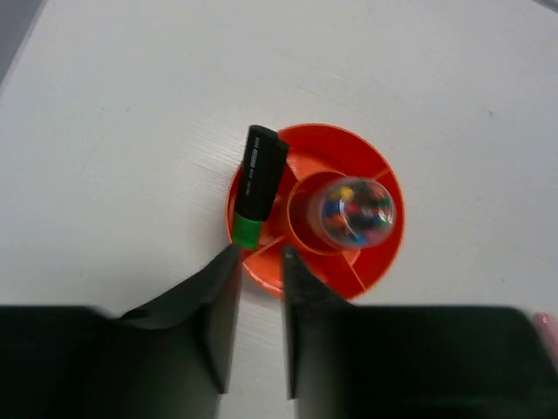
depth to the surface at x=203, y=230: 0.35 m
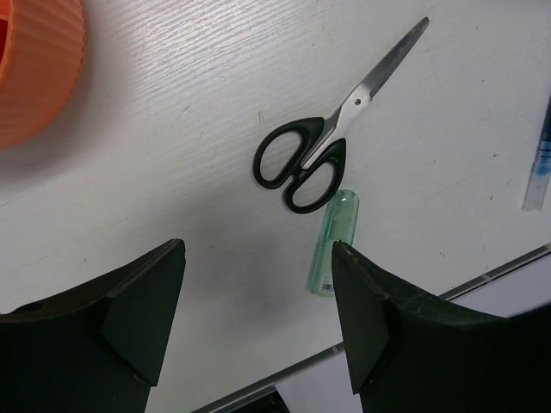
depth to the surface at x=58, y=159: 0.22 m
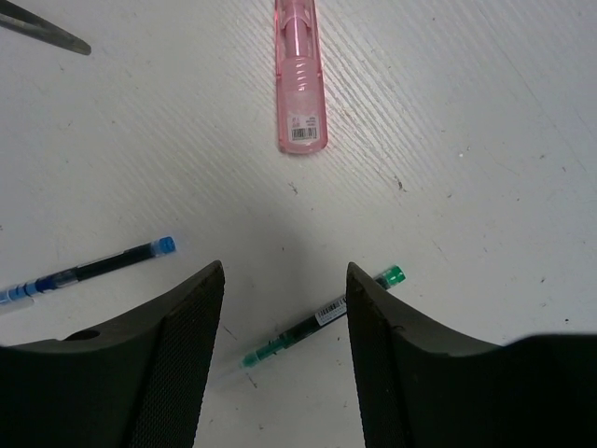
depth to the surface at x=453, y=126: 0.21 m
